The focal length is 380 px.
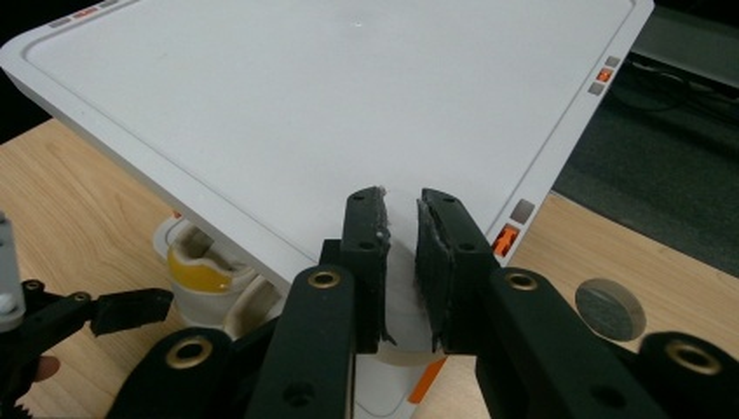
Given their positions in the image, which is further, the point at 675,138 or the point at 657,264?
the point at 675,138

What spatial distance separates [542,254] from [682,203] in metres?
1.206

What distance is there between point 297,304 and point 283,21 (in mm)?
180

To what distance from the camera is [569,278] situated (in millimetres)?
297

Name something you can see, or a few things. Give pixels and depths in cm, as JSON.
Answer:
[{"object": "grey round disc", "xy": [610, 309], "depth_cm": 28.2}]

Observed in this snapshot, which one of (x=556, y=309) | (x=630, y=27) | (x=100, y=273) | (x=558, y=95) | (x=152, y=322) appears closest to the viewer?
(x=556, y=309)

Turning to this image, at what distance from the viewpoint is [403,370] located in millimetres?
242

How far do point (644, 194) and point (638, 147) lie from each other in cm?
22.7

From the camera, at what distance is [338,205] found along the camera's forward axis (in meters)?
0.108

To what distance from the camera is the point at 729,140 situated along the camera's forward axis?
1354mm

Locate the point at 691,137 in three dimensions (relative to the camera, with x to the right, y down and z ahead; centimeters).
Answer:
(116.7, -26.1, 136.2)

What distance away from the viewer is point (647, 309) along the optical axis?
28.2 centimetres

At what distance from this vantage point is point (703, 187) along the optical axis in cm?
121.8

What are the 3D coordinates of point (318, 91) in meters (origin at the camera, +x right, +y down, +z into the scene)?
(-0.022, -0.050, 0.161)

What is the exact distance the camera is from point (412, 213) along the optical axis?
106 mm

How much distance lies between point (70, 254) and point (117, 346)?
0.098m

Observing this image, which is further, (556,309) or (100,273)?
(100,273)

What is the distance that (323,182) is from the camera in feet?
0.382
